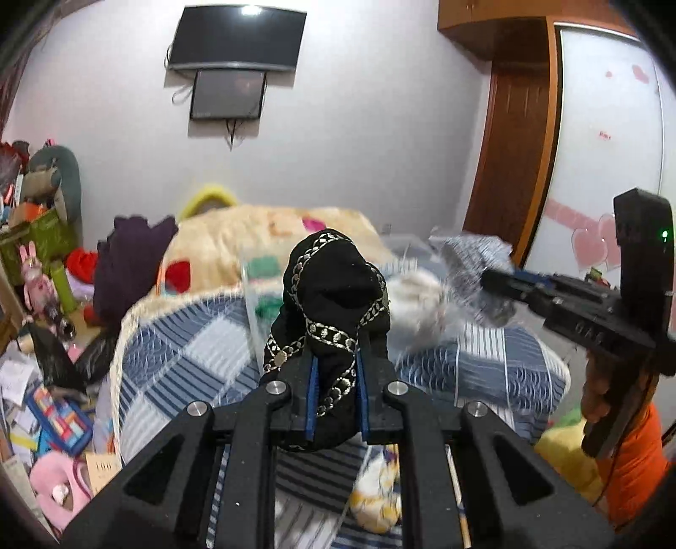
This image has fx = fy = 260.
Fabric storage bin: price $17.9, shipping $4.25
Question: Please give distance of the spot at pixel (456, 105) from the wooden door at (515, 160). [feet] Digits only.
Answer: 2.2

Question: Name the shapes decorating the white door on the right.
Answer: Pink hearts

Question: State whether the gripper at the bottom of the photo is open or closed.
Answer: The gripper is partly closed, with a gap between its jaws.

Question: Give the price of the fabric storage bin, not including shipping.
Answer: The fabric storage bin's price is $17.9.

Question: Tell me the distance between the camera and the spot at pixel (233, 166). [feet] Digits only.
Answer: 4.4

Question: Who's closer to the camera, the wooden door at (515, 160) or the spot at pixel (488, 354)?
Answer: spot at pixel (488, 354)

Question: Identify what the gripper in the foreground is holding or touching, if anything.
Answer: Black fabric with a chain print

